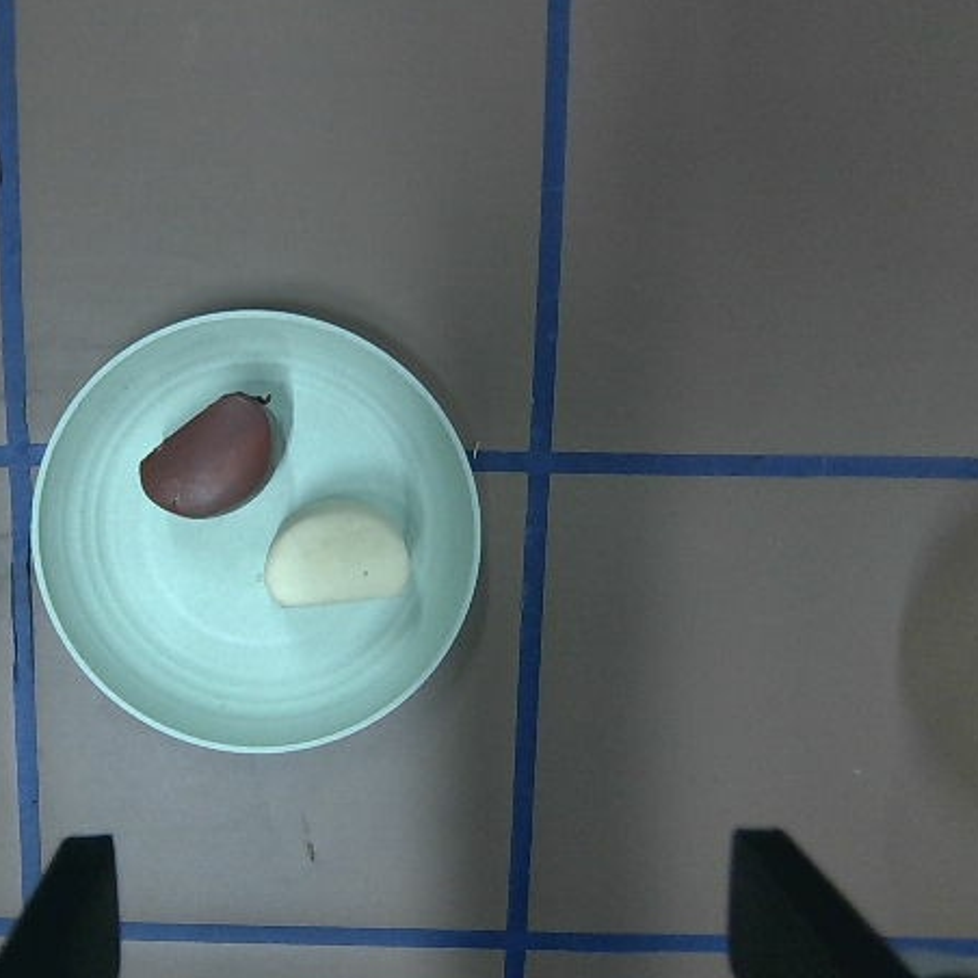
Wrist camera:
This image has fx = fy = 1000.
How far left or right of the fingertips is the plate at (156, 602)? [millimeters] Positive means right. -99
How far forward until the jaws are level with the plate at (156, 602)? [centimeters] 31.2
